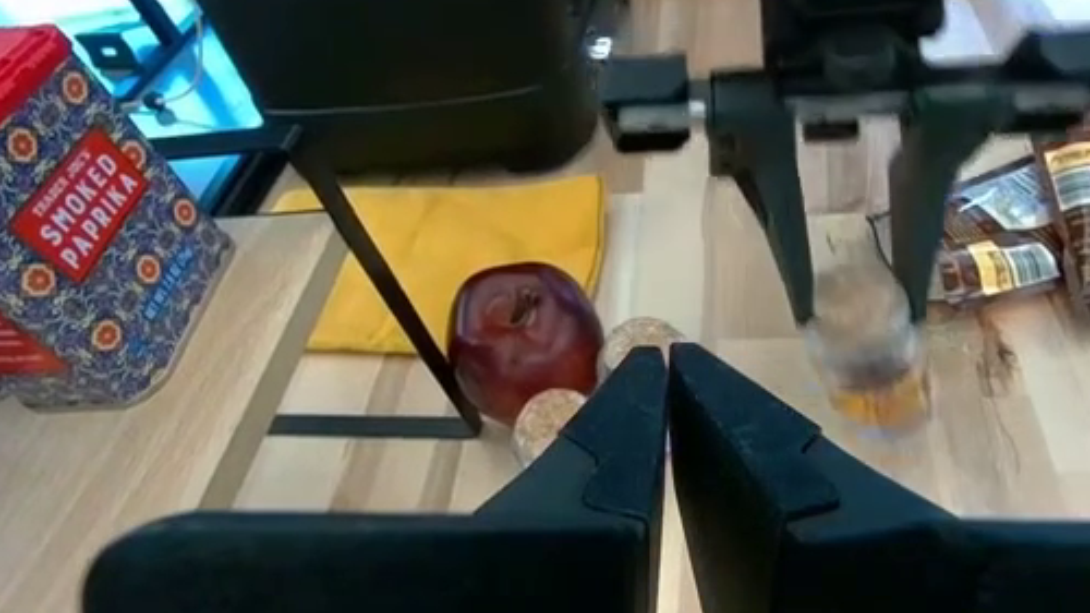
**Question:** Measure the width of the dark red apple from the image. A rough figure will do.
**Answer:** 0.06 m or so.

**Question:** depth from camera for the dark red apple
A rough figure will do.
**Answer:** That's 0.28 m.

